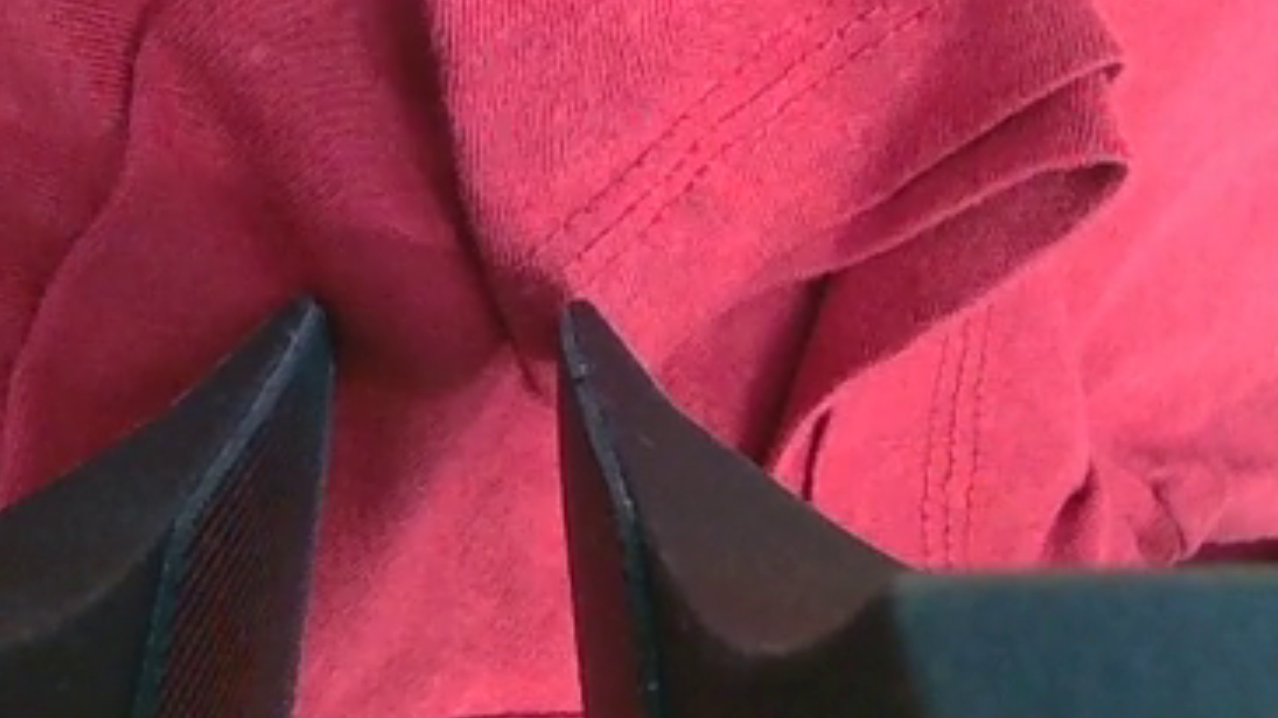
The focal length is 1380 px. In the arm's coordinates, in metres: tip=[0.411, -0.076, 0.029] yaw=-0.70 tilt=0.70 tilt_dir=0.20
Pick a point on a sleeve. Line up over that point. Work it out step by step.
Sleeve: pixel (572, 89)
Spot straight below the gripper: (433, 329)
Error right in the picture ≈ 0.010 m
Error up in the picture ≈ 0.028 m
Picture right, in the arm's axes = (cos(yaw), sin(yaw)) = (cos(-0.70), sin(-0.70)) = (0.765, -0.644)
Picture up, in the arm's axes = (-sin(yaw), cos(yaw)) = (0.644, 0.765)
Move = error right · picture right + error up · picture up = 0.010 · (0.765, -0.644) + 0.028 · (0.644, 0.765) = (0.026, 0.015) m
Goal = tip + move = (0.411, -0.076) + (0.026, 0.015) = (0.437, -0.061) m
Distance to move = √(0.026² + 0.015²) = 0.030 m
Lined up before moving (within 0.02 m)? 0.030 ≥ 0.02, so no
